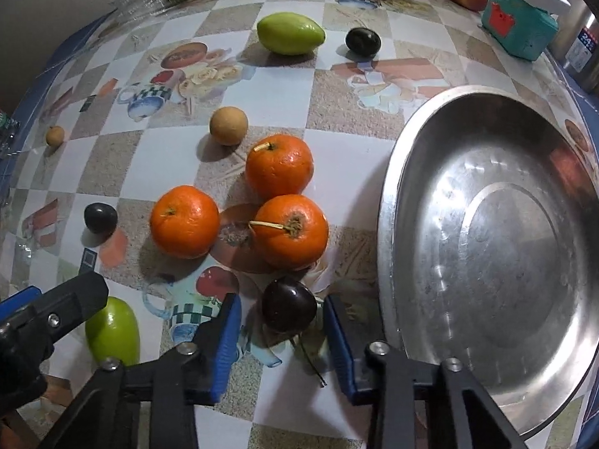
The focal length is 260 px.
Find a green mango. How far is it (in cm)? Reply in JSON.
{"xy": [290, 32], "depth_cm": 14.8}
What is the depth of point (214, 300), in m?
0.14
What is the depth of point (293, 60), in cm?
17.4
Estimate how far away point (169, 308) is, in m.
0.14
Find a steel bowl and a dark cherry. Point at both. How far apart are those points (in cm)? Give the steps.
Steel bowl: pixel (490, 241), depth ≈ 12.4 cm
Dark cherry: pixel (290, 308), depth ≈ 11.9 cm
Difference in the image plane ≈ 13.4 cm
Depth difference = 12.4 - 11.9 = 0.5 cm
Total distance = √(difference in the image plane² + depth difference²) = √(13.4² + 0.5²) = 13.4 cm
